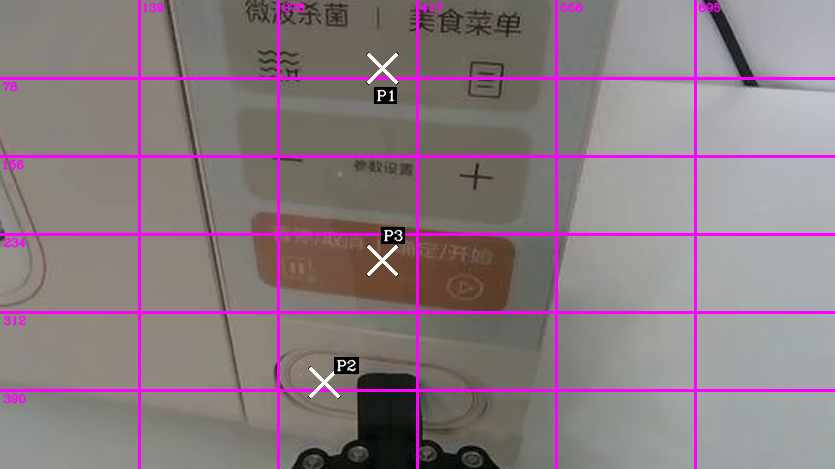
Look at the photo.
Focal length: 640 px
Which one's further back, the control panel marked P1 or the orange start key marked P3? the orange start key
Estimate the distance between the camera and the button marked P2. 6.8 in
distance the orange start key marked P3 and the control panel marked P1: 1.8 in
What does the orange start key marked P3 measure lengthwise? 2.3 in
